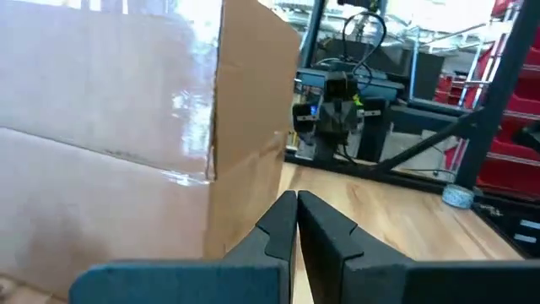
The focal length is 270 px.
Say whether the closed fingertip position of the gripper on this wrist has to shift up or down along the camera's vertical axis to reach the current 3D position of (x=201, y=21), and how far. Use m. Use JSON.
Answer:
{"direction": "up", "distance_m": 0.104}

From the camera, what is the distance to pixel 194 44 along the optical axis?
0.585ft

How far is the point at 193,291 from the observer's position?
3.6 centimetres

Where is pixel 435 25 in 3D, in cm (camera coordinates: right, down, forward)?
(154.4, -121.8, 255.4)

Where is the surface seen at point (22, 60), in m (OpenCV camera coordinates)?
(-0.198, -0.075, 0.214)

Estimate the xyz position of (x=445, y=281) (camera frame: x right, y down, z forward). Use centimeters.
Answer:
(2.3, 1.6, 3.5)

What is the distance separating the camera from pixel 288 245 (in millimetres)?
63

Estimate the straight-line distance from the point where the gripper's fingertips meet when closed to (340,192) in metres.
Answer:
0.578

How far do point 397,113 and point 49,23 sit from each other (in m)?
1.238

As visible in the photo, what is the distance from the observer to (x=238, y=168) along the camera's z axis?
9.99 inches

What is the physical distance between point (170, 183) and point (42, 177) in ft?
0.421

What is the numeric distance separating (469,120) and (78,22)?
88.4 cm

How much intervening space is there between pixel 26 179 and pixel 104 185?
0.275ft

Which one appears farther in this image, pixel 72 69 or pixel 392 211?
pixel 392 211

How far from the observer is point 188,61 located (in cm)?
18.2

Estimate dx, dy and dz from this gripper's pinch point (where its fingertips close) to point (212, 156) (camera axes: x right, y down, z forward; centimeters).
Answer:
(-5.4, -1.8, 9.1)

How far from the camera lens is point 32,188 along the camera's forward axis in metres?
0.245

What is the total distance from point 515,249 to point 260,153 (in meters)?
0.576

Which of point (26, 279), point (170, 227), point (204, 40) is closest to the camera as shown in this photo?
point (204, 40)

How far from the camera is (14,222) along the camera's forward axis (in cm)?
26.1

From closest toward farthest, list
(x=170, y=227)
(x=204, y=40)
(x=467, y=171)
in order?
(x=204, y=40), (x=170, y=227), (x=467, y=171)

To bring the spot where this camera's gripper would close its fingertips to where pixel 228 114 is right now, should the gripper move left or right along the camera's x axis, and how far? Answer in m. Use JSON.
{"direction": "left", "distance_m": 0.044}

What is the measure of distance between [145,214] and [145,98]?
3.70 inches

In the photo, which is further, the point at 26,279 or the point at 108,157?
the point at 26,279

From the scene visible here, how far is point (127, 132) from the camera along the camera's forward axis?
20.8cm

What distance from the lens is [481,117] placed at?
0.716 metres

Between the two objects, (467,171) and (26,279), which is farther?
(467,171)
